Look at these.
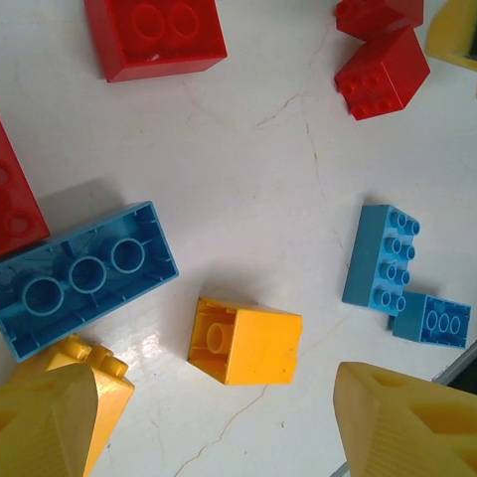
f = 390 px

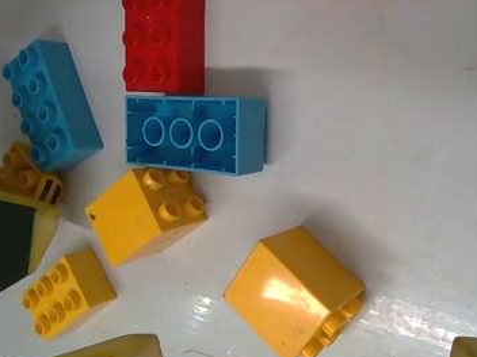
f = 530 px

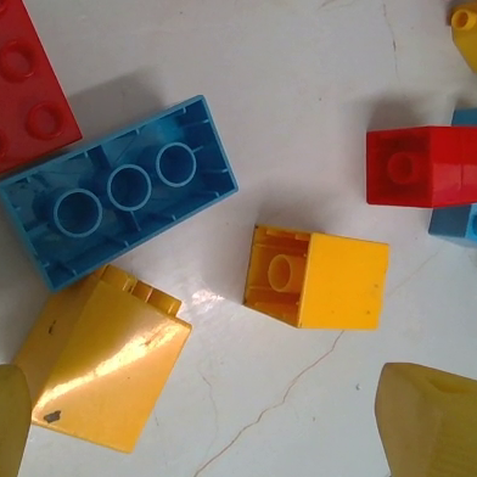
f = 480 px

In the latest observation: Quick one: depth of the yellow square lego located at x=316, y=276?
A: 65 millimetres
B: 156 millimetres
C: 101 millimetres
B
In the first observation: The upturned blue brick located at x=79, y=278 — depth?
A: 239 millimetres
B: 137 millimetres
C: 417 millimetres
B
